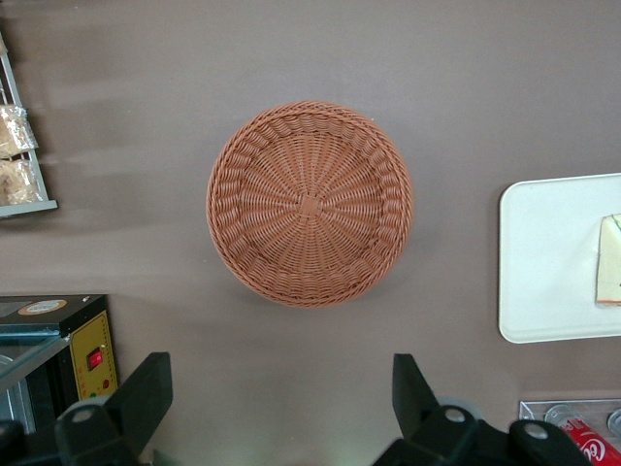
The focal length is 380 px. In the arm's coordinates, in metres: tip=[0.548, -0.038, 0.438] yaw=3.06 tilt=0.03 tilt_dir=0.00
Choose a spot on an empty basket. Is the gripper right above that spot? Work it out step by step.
Empty basket: at (309, 203)
Where the gripper would land: (312, 225)
Offset right in the picture ≈ -0.005 m
Offset up in the picture ≈ 0.035 m
Picture right, in the arm's axes = (cos(yaw), sin(yaw)) = (cos(3.06), sin(3.06)) = (-0.997, 0.082)
Picture up, in the arm's axes = (-sin(yaw), cos(yaw)) = (-0.082, -0.997)
Move = offset right × picture right + offset up × picture up = -0.005 × (-0.997, 0.082) + 0.035 × (-0.082, -0.997) = (0.002, -0.035) m
Goal = tip + move = (0.548, -0.038) + (0.002, -0.035) = (0.550, -0.073) m
Length of the move = √(0.002² + (-0.035)²) = 0.035 m
Lined up (within 0.02 m)? 0.035 ≥ 0.02, so no
